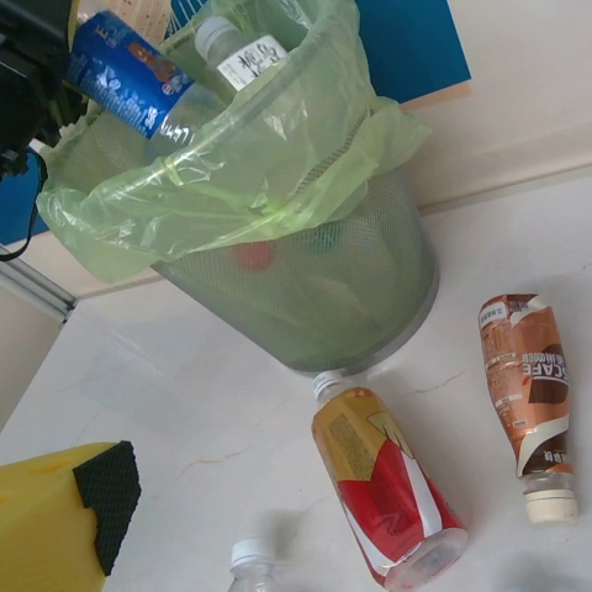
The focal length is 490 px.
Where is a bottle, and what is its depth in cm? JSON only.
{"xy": [410, 535], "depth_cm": 30.0}
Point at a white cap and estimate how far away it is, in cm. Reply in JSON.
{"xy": [549, 506], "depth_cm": 30.9}
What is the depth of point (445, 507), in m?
0.31
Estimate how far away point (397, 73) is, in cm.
47.7
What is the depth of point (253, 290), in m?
0.37
